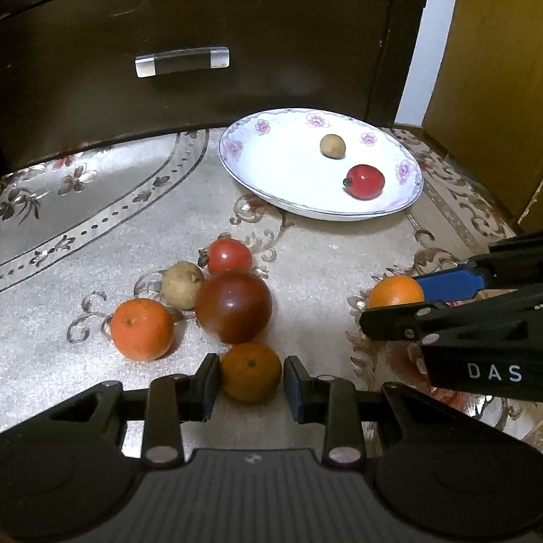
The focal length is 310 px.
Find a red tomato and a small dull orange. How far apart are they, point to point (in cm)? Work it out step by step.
Red tomato: at (229, 257), depth ≈ 18.7 cm
Small dull orange: at (250, 371), depth ≈ 13.6 cm
Gap in the image plane ≈ 5.7 cm
Depth gap = 18.7 − 13.6 = 5.1 cm
Straight-line distance = √(gap in the image plane² + depth gap²) = √(5.7² + 5.1²) = 7.6 cm
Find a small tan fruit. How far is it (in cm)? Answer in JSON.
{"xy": [332, 146], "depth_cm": 26.8}
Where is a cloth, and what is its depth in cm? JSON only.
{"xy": [62, 355], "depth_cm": 16.2}
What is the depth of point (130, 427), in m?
0.14
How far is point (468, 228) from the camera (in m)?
0.24
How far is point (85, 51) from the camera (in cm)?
19.8
